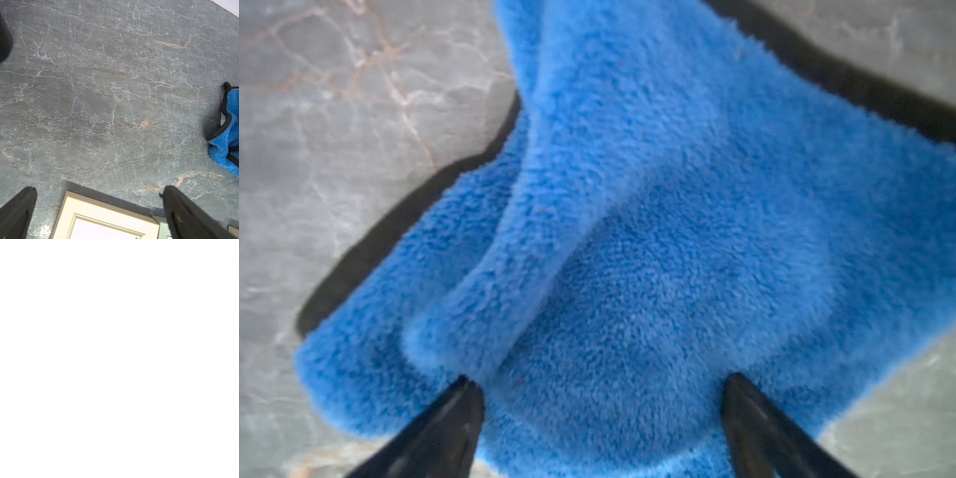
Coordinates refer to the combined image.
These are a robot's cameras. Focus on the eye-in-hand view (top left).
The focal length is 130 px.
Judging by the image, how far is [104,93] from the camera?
232 mm

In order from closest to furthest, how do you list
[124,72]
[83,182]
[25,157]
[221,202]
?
1. [25,157]
2. [83,182]
3. [124,72]
4. [221,202]

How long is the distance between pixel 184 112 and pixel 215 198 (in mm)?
159

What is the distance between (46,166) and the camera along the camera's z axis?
17.8 centimetres

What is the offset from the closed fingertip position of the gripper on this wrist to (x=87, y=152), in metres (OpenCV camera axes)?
(-0.034, -0.001, 0.110)

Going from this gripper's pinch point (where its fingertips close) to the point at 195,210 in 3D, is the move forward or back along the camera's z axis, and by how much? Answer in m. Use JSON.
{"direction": "back", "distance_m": 0.018}

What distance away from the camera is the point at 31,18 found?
0.652 ft

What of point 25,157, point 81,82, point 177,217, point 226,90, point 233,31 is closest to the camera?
point 177,217

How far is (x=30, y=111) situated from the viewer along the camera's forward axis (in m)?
0.179

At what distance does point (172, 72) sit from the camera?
300mm

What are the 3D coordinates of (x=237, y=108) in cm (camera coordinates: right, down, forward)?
(23.2, -2.2, 31.8)

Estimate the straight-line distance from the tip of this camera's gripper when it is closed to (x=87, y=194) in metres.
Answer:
0.119

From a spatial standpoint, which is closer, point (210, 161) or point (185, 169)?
point (185, 169)

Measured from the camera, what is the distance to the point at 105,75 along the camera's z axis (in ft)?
0.779

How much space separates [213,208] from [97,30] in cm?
37.6

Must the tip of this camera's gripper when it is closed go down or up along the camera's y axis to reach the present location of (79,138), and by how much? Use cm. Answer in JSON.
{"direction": "up", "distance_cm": 2.2}

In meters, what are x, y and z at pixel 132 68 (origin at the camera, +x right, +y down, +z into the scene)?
(0.021, -0.092, 0.262)

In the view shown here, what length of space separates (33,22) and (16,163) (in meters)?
0.212

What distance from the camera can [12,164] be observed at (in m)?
0.161

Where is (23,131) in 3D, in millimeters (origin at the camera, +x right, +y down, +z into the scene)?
(-138, 16, 172)

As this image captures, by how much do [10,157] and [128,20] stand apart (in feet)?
1.017

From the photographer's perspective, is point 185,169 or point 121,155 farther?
point 185,169

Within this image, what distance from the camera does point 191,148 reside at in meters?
0.286

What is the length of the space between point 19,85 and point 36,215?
174 mm

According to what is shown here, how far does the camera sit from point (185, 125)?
0.290 metres

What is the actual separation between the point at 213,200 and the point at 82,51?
351 millimetres

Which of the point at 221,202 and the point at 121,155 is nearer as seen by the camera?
the point at 121,155
